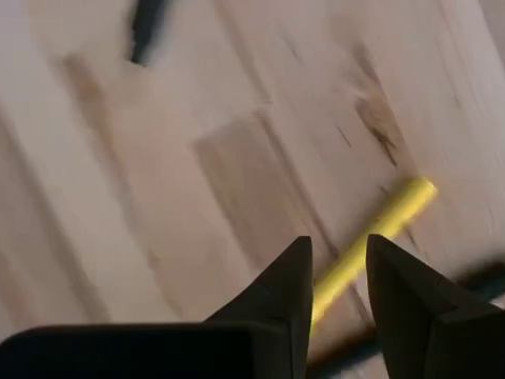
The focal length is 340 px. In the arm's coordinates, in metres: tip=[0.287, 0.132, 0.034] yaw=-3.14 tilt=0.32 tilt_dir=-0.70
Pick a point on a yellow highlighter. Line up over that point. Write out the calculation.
Yellow highlighter: at (417, 195)
Spot straight below the gripper: (352, 217)
Gap right in the image: about 0.027 m
Gap up in the image: about 0.012 m
Image right, in the arm's axes = (cos(yaw), sin(yaw)) = (cos(-3.14), sin(-3.14)) = (-1.000, -0.002)
Image up, in the arm's axes = (-sin(yaw), cos(yaw)) = (0.002, -1.000)
Move = gap right * image right + gap up * image up = 0.027 * (-1.000, -0.002) + 0.012 * (0.002, -1.000) = (-0.027, -0.012) m
New position = tip + move = (0.287, 0.132) + (-0.027, -0.012) = (0.260, 0.120) m
Length of the move = sqrt((-0.027)^2 + (-0.012)^2) = 0.030 m
Lined up before the move (within 0.02 m)? 0.030 >= 0.02, so no
